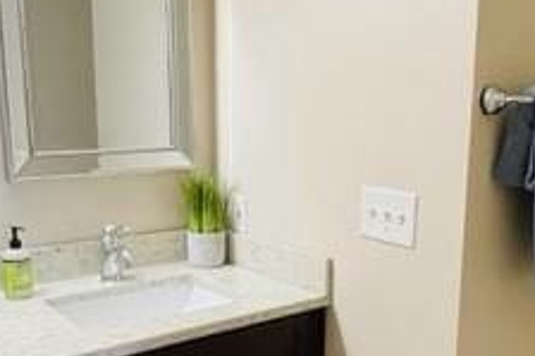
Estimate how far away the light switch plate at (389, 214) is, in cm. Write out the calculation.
Edge pixels: (389, 188), (389, 245)
Actual size ~ 13.1 cm
Size in the image = 245 - 188 = 57 px
Focal length ~ 660 px
Depth = focal length * actual size / size in the image = 660 * 13.1 / 57 = 151.7 cm
